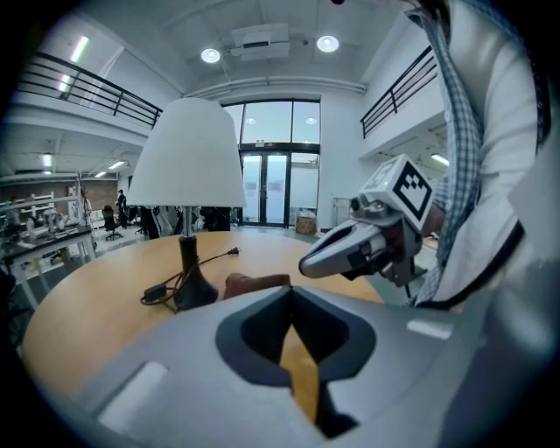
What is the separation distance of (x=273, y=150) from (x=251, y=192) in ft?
4.778

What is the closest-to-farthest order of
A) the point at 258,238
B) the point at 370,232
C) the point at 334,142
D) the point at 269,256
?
1. the point at 370,232
2. the point at 269,256
3. the point at 258,238
4. the point at 334,142

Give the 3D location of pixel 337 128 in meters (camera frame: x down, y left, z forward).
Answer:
(-2.629, -1.468, 3.045)

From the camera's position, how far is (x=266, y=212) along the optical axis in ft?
13.030

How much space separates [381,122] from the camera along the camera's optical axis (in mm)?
2103

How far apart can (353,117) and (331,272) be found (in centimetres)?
453.2

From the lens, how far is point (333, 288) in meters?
0.258

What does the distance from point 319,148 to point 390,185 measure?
13.332 feet

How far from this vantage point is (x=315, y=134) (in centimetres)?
339.2

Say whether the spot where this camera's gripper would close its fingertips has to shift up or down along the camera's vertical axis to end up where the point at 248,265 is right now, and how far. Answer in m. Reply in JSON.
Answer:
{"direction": "down", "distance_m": 0.066}

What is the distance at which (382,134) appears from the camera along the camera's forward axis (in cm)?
205.1

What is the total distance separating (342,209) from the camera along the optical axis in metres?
3.456

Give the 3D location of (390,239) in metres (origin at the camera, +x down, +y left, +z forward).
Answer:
(0.019, -0.123, 0.127)

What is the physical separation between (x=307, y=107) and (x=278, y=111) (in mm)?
898

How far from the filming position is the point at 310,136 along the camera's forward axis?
11.254 feet

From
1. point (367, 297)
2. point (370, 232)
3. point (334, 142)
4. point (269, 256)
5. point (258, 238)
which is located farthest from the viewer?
point (334, 142)

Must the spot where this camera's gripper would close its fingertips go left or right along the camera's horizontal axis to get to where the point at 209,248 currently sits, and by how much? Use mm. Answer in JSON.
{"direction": "left", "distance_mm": 283}

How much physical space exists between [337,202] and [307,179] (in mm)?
1071

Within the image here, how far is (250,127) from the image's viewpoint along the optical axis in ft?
11.538

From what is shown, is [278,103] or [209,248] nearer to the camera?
[209,248]

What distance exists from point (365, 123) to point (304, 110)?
71.31 inches

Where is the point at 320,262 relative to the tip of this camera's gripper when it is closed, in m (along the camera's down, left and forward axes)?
(-0.009, -0.032, 0.028)

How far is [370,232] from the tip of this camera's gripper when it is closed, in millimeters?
98

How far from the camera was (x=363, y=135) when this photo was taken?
2.958 meters

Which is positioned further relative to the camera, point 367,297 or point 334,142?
point 334,142

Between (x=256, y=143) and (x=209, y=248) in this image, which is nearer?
(x=209, y=248)

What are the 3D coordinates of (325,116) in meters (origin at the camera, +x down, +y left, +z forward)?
(-2.982, -1.142, 3.020)
